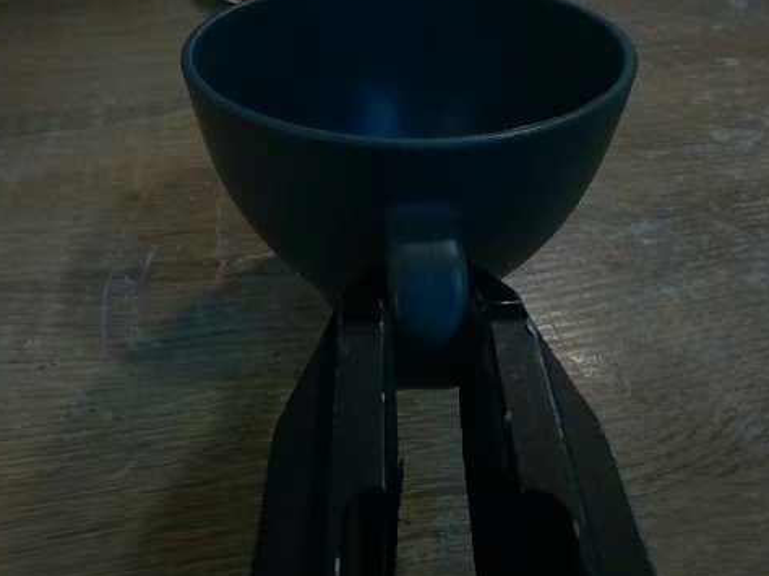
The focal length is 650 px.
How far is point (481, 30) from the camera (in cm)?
18.2
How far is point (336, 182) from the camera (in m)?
0.106
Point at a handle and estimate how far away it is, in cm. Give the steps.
Position in the image: (427, 276)
Opposite edges: (390, 292), (468, 292)
Size in the image = 468 − 390 = 78 px
Real size ≈ 1.1 cm
Distance from the camera = focal length × real size / size in the image = 650 × 1.1 / 78 = 9.2 cm
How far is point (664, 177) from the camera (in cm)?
23.1
